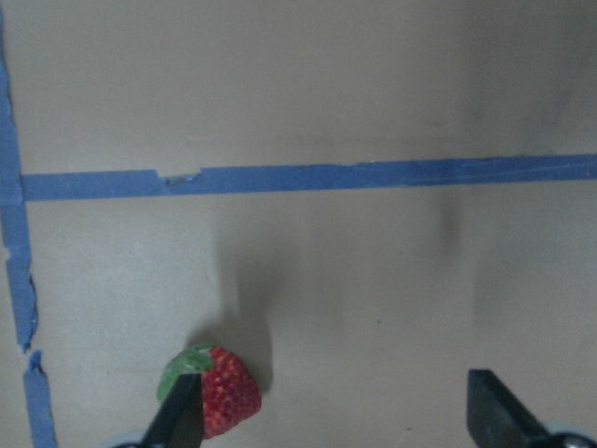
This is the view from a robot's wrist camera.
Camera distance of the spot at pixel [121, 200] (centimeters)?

16.4 cm.

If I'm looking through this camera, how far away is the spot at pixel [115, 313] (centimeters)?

17.1 cm.

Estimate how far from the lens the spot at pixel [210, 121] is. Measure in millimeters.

161 mm.

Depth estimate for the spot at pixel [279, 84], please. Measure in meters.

0.160 m.

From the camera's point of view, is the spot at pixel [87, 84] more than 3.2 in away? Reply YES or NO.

YES.

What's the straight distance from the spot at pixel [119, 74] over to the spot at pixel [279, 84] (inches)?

2.3 in.

